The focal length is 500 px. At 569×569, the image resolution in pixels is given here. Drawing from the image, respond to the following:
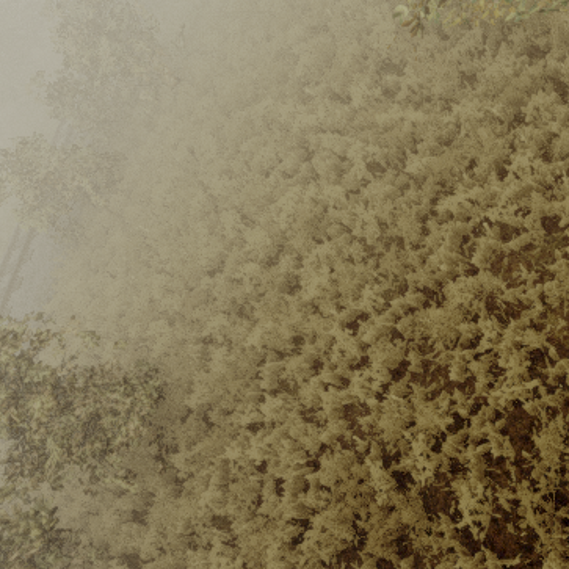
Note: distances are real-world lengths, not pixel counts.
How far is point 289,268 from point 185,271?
9.28 ft

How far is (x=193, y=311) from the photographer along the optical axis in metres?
10.2

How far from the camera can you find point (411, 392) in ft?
22.1

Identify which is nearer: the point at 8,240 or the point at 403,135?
the point at 403,135

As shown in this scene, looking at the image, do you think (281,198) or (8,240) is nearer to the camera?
(281,198)

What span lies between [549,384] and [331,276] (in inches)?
142

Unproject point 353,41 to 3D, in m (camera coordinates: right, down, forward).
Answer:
(1.39, -4.91, 9.59)

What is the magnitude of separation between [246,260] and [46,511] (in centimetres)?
507

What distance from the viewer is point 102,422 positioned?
26.9 feet

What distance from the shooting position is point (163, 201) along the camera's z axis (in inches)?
523

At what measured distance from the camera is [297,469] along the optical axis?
7451 mm

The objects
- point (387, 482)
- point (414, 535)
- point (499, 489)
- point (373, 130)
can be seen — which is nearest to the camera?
point (499, 489)

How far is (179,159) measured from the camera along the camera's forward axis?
43.8 feet

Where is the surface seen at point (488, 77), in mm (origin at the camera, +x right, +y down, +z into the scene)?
(3242, -3296, 7409)

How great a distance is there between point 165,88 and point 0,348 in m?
11.0

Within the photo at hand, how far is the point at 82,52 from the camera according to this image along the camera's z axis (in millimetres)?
15141

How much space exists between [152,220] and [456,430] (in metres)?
10.0

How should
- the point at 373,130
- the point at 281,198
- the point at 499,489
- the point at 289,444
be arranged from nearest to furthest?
the point at 499,489 < the point at 289,444 < the point at 373,130 < the point at 281,198

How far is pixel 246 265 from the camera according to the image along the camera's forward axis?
30.1ft

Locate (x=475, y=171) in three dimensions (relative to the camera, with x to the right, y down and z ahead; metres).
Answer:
(2.72, -1.61, 6.75)

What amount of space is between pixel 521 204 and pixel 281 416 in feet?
15.2

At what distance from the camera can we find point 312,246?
8736 mm
